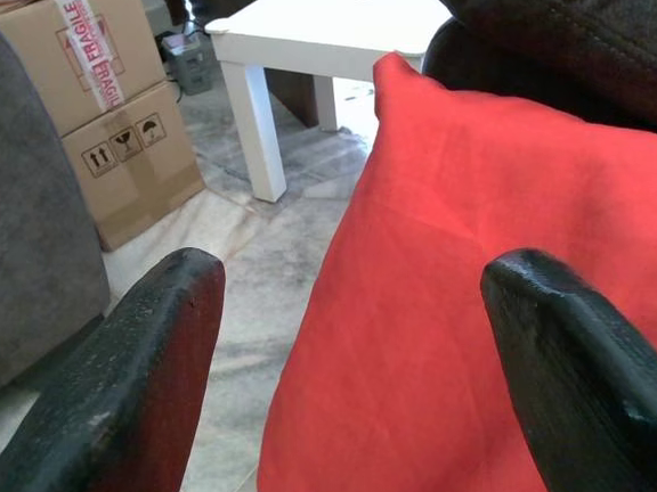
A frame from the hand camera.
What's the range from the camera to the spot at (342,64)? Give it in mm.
638

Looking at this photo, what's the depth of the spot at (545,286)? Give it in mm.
80

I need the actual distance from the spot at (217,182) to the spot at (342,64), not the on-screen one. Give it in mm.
462

